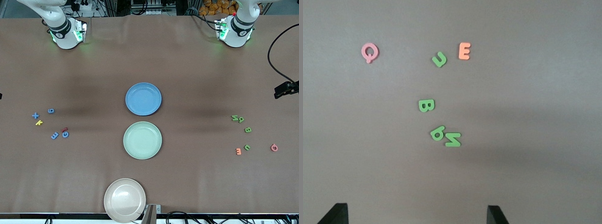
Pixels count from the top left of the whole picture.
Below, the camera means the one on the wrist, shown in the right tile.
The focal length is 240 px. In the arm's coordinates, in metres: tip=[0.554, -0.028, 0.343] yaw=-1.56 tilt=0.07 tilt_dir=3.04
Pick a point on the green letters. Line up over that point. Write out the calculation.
Green letters: pixel (427, 106)
Going straight down, the gripper lands at: (429, 131)
Gap right in the image ≈ -0.002 m
Gap up in the image ≈ 0.055 m
Image right, in the arm's axes = (cos(yaw), sin(yaw)) = (cos(-1.56), sin(-1.56)) = (0.011, -1.000)
Image up, in the arm's axes = (-sin(yaw), cos(yaw)) = (1.000, 0.011)
Move = gap right * image right + gap up * image up = -0.002 * (0.011, -1.000) + 0.055 * (1.000, 0.011) = (0.055, 0.003) m
Target = tip + move = (0.554, -0.028) + (0.055, 0.003) = (0.609, -0.025) m
Distance to move = sqrt(0.055^2 + 0.003^2) = 0.055 m
Lined up before moving (within 0.02 m)? 0.055 >= 0.02, so no
